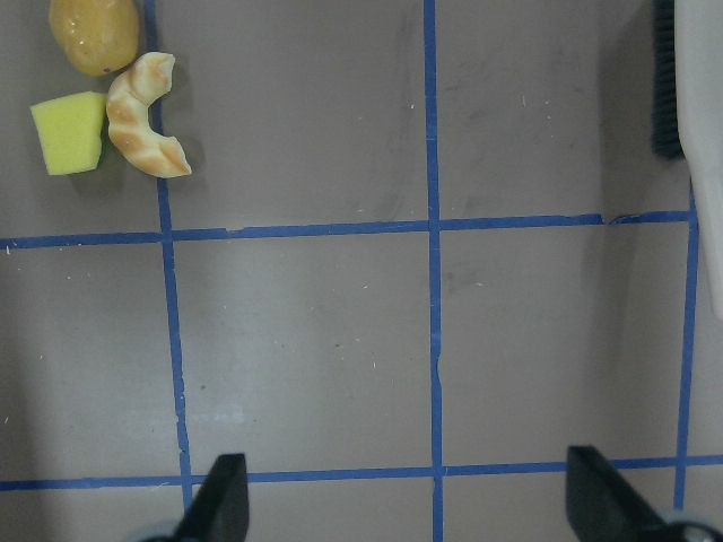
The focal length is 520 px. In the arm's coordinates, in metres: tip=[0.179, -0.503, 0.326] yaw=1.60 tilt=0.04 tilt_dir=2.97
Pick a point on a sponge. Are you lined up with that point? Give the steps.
Sponge: at (69, 121)
Where the gripper would land: (377, 311)
Gap right in the picture ≈ -0.257 m
Gap up in the picture ≈ 0.173 m
Picture right, in the arm's axes = (cos(yaw), sin(yaw)) = (cos(1.60), sin(1.60)) = (-0.029, 1.000)
Picture up, in the arm's axes = (-sin(yaw), cos(yaw)) = (-1.000, -0.029)
Move = gap right · picture right + gap up · picture up = -0.257 · (-0.029, 1.000) + 0.173 · (-1.000, -0.029) = (-0.166, -0.262) m
Target = tip + move = (0.179, -0.503) + (-0.166, -0.262) = (0.013, -0.765) m
Length of the move = √((-0.166)² + (-0.262)²) = 0.310 m
Lined up (within 0.02 m)? 0.310 ≥ 0.02, so no
